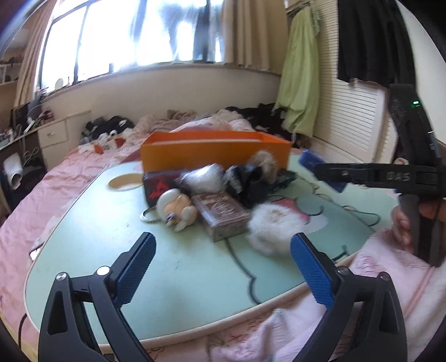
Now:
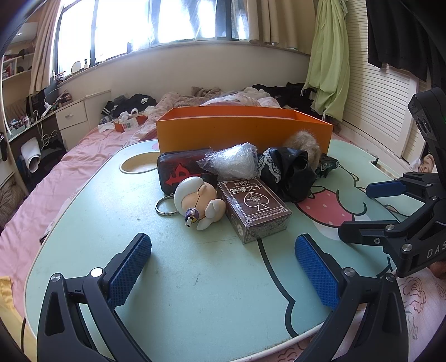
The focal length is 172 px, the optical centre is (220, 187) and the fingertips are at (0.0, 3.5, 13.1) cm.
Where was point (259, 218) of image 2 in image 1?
[224, 220]
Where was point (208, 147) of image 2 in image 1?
[184, 167]
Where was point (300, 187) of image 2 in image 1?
[257, 196]
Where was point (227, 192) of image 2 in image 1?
[199, 203]
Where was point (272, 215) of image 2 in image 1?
[235, 218]
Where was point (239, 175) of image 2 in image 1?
[208, 189]
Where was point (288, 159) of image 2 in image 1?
[246, 174]
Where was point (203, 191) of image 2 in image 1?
[179, 199]
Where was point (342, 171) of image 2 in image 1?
[302, 182]
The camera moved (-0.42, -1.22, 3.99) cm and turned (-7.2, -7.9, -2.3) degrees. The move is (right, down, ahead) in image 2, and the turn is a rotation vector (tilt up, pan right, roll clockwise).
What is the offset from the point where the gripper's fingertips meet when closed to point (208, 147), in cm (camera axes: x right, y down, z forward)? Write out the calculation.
Same point in image 1: (184, 167)
Lens distortion: small
Corrected for the turn = (184, 167) rotated by (7.2, 7.9, 2.3) degrees = (209, 144)
Parallax in y = 144 - 147 = -3 px, too small to triangulate
Depth by eye: about 19.2 cm
Right of the camera = (x - centre x) * depth / focal length = (208 - 220) * 19.2 / 172 = -1.3 cm
Down from the camera = (y - centre y) * depth / focal length = (147 - 187) * 19.2 / 172 = -4.5 cm
From the fingertips = (right, down, depth) - fingertips = (-1.3, -4.5, 19.2) - (0.0, 3.5, 13.1) = (-1.3, -8.0, 6.1) cm
Would the fingertips close on that exact spot? no
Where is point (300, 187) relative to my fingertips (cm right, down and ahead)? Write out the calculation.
Same point in image 1: (257, 196)
Lens distortion: too large to triangulate
Depth by eye: about 15.0 cm
Right of the camera: about 7.5 cm
Down from the camera: about 0.0 cm
From the fingertips = (right, down, depth) - fingertips = (7.5, 0.0, 15.0) - (0.0, 3.5, 13.1) = (7.5, -3.5, 1.9) cm
Would the fingertips close on that exact spot? no
